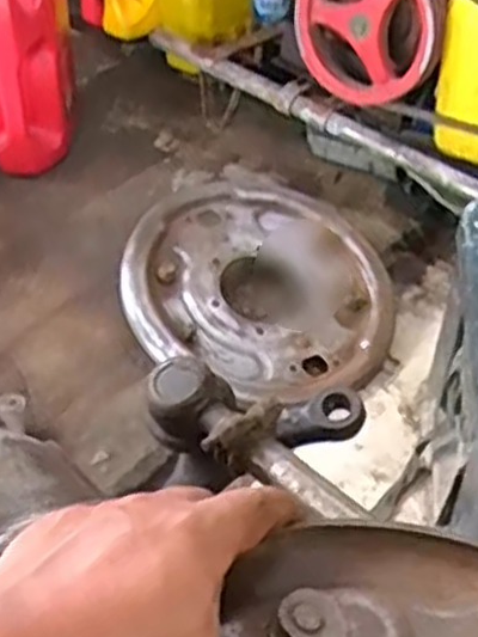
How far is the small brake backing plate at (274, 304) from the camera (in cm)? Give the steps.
Edges: (119, 295), (394, 295)
True size ≈ 29.5 cm
Size in the image = 394 - 119 = 275 px
Focal length ≈ 920 px
Depth = focal length × true size / size in the image = 920 × 29.5 / 275 = 98.7 cm
